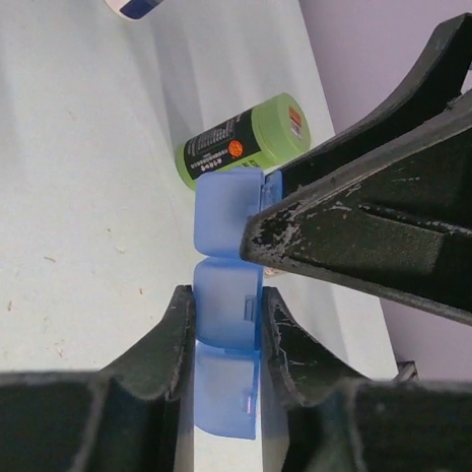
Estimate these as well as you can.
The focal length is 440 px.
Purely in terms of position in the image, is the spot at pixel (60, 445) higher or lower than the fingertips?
The spot at pixel (60, 445) is lower in the image.
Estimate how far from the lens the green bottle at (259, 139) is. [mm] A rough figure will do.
The depth is 332 millimeters.
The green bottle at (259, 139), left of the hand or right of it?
Easy: right.
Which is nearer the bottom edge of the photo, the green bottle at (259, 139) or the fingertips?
The fingertips are closer to the bottom edge than the green bottle at (259, 139).
